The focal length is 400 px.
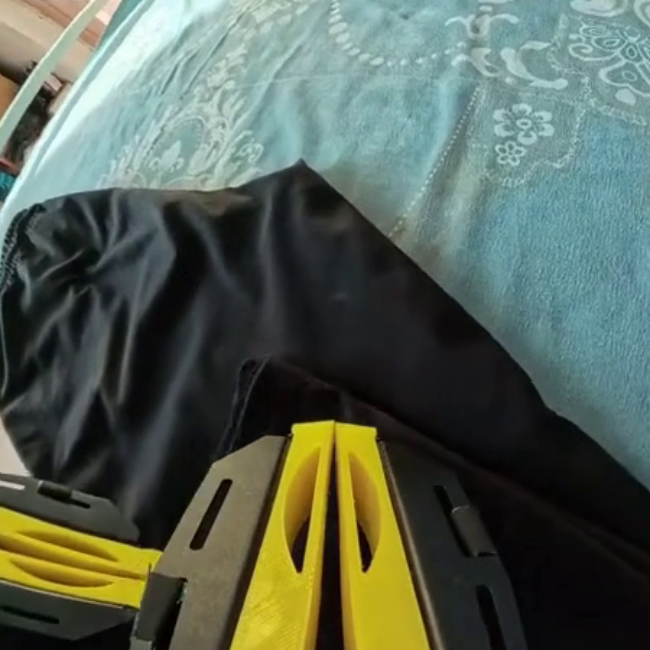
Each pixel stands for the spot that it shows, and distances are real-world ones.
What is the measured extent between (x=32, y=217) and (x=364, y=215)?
1.618 ft

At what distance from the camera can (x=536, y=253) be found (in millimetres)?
220

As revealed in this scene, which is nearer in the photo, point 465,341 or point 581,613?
point 581,613

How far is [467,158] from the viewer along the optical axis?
0.869ft

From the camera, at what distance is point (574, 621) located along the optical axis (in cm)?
12.4

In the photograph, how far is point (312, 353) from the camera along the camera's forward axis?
24.6 cm

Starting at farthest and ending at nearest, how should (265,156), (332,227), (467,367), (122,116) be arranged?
(122,116), (265,156), (332,227), (467,367)

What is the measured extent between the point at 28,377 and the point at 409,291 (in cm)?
43.5

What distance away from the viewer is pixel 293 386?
0.752ft

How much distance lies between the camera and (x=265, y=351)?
0.873 feet

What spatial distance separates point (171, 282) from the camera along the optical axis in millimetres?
333

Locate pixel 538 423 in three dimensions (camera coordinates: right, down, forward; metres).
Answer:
(0.097, 0.040, 0.166)

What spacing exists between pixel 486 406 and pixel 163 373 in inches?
9.57

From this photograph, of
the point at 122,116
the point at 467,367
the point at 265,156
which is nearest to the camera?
the point at 467,367

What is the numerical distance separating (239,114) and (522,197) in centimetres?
31.1

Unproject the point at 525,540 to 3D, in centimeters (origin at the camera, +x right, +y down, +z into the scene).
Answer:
(8.9, 8.9, 14.5)

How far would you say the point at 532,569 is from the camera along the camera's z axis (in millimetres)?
140

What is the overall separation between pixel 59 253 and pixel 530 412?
520 millimetres

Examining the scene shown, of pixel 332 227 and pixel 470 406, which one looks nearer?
pixel 470 406

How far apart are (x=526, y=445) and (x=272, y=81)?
1.405 ft

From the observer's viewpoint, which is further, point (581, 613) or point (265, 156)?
point (265, 156)

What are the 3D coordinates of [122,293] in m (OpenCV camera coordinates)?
(-0.194, -0.038, 0.372)

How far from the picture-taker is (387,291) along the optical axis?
0.231m
